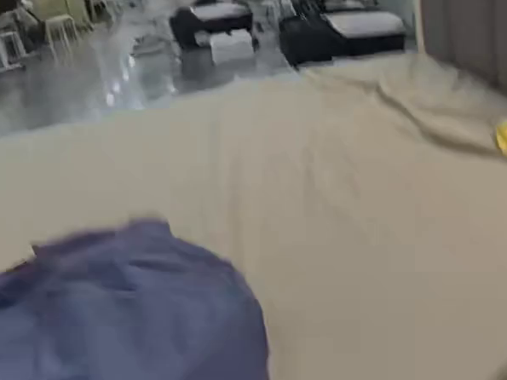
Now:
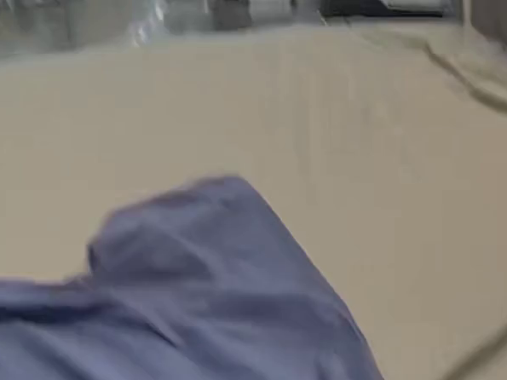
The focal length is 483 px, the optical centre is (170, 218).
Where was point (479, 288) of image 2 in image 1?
[428, 374]
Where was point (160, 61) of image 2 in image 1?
[102, 140]
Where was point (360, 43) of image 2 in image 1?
[308, 92]
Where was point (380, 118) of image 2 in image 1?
[326, 178]
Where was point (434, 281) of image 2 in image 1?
[377, 372]
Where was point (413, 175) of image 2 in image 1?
[359, 244]
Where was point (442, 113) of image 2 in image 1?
[393, 163]
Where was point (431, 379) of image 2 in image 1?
out of view
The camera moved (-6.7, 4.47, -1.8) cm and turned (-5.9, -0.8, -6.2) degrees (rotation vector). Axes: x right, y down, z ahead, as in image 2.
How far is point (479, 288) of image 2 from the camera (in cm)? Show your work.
Match in image 1: (428, 374)
Lens distortion: too large to triangulate
Depth ≈ 33.5 cm
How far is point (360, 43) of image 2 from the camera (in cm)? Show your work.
Match in image 1: (308, 92)
Lens distortion: too large to triangulate
Depth ≈ 87.2 cm
